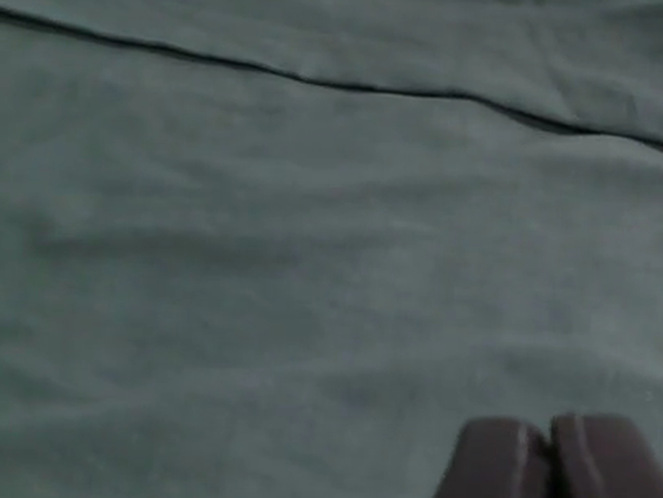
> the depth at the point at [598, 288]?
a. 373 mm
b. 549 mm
a.
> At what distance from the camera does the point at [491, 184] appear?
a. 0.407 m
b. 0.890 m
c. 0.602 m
a.
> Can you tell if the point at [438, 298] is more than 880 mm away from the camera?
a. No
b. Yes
a.
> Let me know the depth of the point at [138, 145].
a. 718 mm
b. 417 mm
b.
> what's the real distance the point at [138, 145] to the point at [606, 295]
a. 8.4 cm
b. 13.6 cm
b.
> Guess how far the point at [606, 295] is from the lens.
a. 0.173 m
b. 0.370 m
b.
